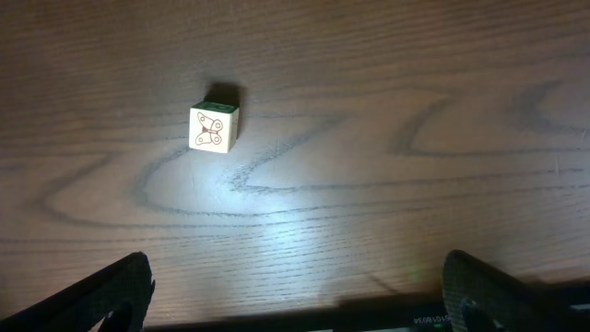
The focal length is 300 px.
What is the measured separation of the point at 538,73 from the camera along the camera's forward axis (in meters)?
0.222

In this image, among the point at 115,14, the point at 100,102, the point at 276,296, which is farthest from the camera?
the point at 276,296

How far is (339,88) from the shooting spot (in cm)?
23.1

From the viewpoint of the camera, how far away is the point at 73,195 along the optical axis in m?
0.272

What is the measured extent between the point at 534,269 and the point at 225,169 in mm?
308

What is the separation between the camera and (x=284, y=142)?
248 millimetres

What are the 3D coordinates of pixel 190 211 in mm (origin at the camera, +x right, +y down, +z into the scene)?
(-94, 43, 275)

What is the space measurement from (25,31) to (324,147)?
0.245 m

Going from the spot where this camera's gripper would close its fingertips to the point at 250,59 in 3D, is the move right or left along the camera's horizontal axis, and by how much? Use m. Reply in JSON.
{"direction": "left", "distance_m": 0.031}

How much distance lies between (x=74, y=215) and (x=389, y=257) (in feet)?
0.991

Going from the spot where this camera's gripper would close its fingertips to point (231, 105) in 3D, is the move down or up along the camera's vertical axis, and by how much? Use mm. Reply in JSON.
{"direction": "up", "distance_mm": 81}

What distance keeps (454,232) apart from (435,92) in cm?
13.2

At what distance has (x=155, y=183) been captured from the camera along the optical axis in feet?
0.871

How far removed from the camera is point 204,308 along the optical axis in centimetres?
31.7

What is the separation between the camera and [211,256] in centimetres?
29.2

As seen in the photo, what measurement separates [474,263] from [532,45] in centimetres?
21.5

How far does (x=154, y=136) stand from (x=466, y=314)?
0.243m

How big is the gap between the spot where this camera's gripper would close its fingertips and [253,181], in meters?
0.171

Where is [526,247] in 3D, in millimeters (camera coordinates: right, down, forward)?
(219, 78, 276)

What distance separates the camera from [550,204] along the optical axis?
0.852 feet

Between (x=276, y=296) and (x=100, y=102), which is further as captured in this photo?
(x=276, y=296)

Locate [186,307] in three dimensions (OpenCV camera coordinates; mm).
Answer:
(-112, 153, 317)

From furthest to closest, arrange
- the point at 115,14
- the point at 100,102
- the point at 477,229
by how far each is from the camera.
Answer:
1. the point at 477,229
2. the point at 100,102
3. the point at 115,14

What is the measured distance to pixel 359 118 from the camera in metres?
0.239

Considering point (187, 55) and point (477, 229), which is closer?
point (187, 55)

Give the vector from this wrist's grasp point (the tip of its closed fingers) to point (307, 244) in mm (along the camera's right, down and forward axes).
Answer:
(15, 41, 189)

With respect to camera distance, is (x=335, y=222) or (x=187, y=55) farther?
(x=335, y=222)
